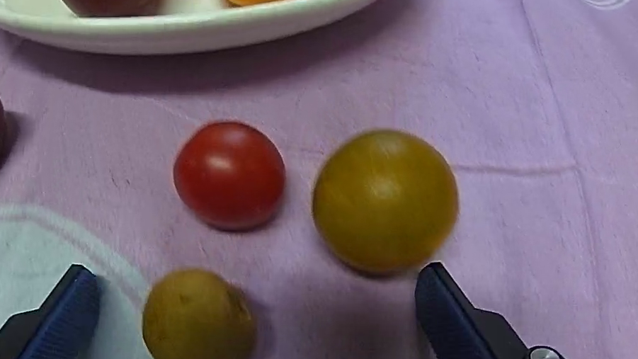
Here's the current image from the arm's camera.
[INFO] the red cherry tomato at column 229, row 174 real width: 3.1 cm
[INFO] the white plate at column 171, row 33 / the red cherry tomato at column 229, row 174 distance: 4.6 cm
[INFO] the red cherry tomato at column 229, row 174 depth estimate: 11.4 cm
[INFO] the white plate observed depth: 12.5 cm
